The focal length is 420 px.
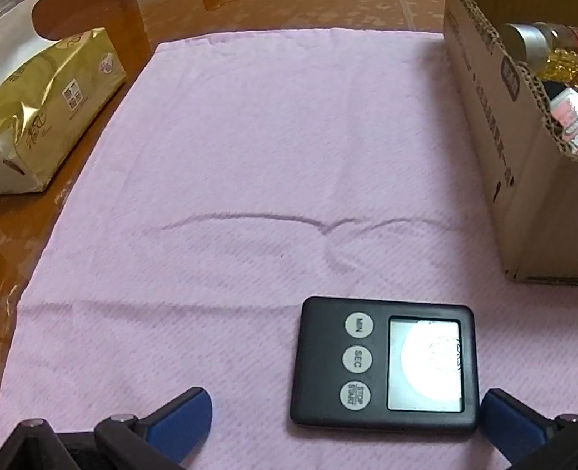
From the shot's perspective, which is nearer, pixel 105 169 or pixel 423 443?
pixel 423 443

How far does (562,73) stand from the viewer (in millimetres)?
227

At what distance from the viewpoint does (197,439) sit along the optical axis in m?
0.13

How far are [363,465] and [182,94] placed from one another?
0.886 feet

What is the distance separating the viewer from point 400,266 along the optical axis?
0.18 m

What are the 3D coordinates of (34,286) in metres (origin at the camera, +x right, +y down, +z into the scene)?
(-0.143, 0.023, 0.198)

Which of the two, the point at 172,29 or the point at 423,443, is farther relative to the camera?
the point at 172,29

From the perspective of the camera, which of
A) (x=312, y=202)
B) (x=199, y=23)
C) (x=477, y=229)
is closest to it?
(x=477, y=229)

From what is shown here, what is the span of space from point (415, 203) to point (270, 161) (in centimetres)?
8.3

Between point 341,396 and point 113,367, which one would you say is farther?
point 113,367

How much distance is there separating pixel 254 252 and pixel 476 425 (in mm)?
121

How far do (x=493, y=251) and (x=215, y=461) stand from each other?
15.3cm

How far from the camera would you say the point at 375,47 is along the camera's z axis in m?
0.31

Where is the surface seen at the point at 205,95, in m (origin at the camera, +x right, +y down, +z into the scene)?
(-0.062, -0.101, 0.286)

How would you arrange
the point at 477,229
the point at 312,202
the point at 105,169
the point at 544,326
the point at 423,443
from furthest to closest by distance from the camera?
the point at 105,169 → the point at 312,202 → the point at 477,229 → the point at 544,326 → the point at 423,443

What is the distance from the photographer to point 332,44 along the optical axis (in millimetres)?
317

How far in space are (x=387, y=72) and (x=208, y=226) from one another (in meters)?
0.17

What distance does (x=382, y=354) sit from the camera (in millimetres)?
146

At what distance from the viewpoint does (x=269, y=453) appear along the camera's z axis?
136 mm

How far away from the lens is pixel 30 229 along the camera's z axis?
231mm

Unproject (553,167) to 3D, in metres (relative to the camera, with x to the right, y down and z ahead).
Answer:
(0.086, -0.026, 0.117)

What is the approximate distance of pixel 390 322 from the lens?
15.3 centimetres

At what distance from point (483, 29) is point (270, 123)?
0.14 m
